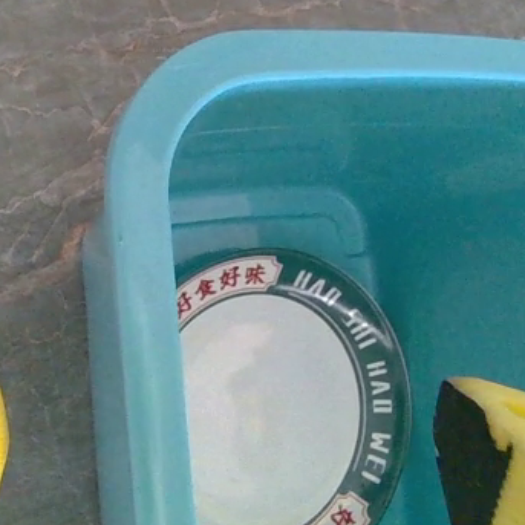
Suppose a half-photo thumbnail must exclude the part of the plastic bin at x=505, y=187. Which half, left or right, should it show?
left
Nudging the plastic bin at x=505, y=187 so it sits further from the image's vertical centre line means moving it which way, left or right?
right
